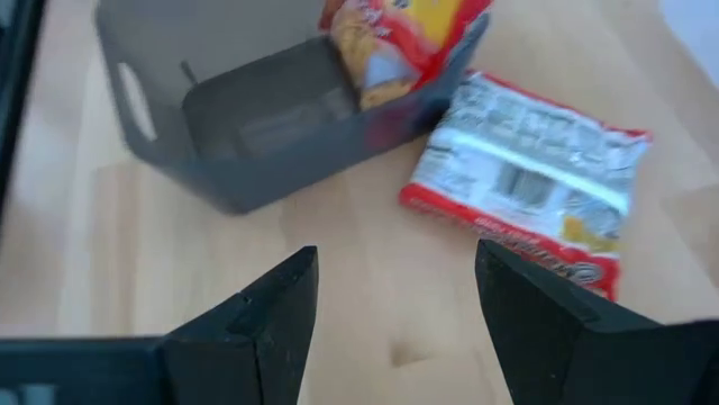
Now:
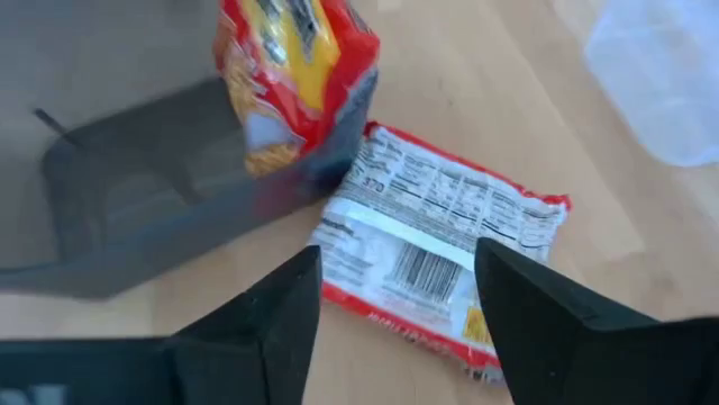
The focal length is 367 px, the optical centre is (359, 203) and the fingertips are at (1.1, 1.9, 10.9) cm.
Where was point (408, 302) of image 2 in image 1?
[510, 209]
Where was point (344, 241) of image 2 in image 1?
[451, 161]
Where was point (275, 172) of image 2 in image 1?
[387, 106]
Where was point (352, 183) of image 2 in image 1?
[453, 117]
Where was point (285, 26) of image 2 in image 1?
out of view
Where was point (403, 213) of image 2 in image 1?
[500, 140]
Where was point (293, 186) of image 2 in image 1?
[402, 119]
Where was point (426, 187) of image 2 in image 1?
[518, 121]
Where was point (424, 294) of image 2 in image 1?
[523, 203]
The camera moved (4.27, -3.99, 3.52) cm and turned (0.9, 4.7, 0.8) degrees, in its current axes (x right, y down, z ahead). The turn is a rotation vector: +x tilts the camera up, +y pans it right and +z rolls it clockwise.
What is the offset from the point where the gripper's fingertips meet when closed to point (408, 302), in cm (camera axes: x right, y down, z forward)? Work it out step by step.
Match in image 1: (510, 209)
Lens distortion: small
With the camera's turn undone = (510, 209) rotated by (-0.9, -4.7, -0.8) degrees = (476, 213)
Shift in y = 213 − 302 = -89 px
Pixels from centre = 213 − 203 = 10 px
Depth = (focal length × move down − pixels from centre × move ahead) / shift = (367 × (-3.99) − 10 × 3.52) / (-89) = (-1464.33 − 35.2) / (-89) = -1499.53 / (-89) = 16.8 cm
Right of the camera = (x − centre x) × depth / focal length = (408 − 359) × 16.8 / 367 = 2.2 cm
Down from the camera = (y − centre y) × depth / focal length = (302 − 203) × 16.8 / 367 = 4.5 cm
Offset = (right, down, depth) − fingertips = (2.2, 4.5, 16.8) − (1.1, 1.9, 10.9) = (1.1, 2.6, 5.9) cm
Between the fingers? no
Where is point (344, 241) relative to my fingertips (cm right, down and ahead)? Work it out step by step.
Match in image 1: (451, 161)
Lens distortion: small
With the camera's turn undone = (451, 161) rotated by (-0.9, -4.7, -0.8) degrees = (419, 166)
Shift in x = 419 − 344 = 75 px
Pixels from centre = 419 − 359 = 60 px
Depth = (focal length × move right − pixels from centre × move ahead) / shift = (367 × 4.27 − 60 × 3.52) / 75 = (1567.09 − 211.2) / 75 = 1355.89 / 75 = 18.1 cm
Right of the camera = (x − centre x) × depth / focal length = (344 − 359) × 18.1 / 367 = -0.7 cm
Down from the camera = (y − centre y) × depth / focal length = (241 − 203) × 18.1 / 367 = 1.9 cm
Offset = (right, down, depth) − fingertips = (-0.7, 1.9, 18.1) − (1.1, 1.9, 10.9) = (-1.8, 0.0, 7.2) cm
Between the fingers? no
